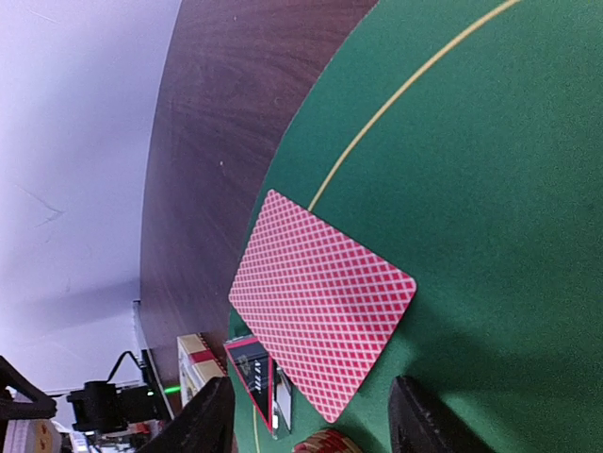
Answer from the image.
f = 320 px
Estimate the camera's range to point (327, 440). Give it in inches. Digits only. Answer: 4.4
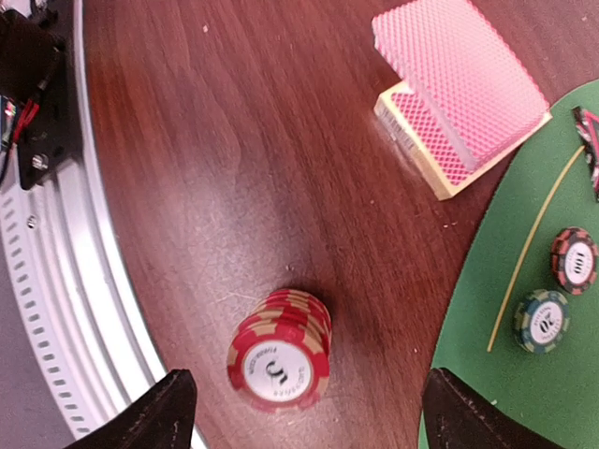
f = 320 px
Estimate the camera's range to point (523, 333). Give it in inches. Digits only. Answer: 5.8
